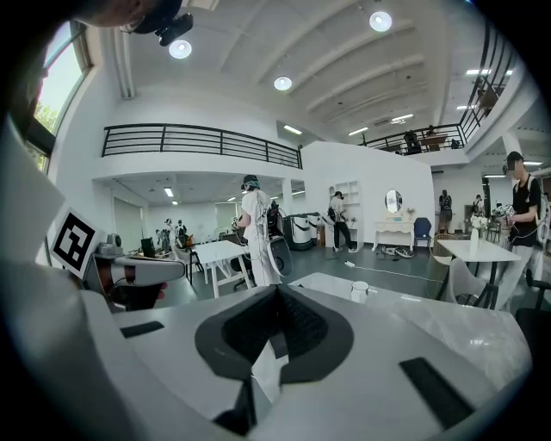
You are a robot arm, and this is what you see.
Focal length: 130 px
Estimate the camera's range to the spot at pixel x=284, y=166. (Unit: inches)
168.1 in

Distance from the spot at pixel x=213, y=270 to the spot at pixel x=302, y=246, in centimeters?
278.1 cm

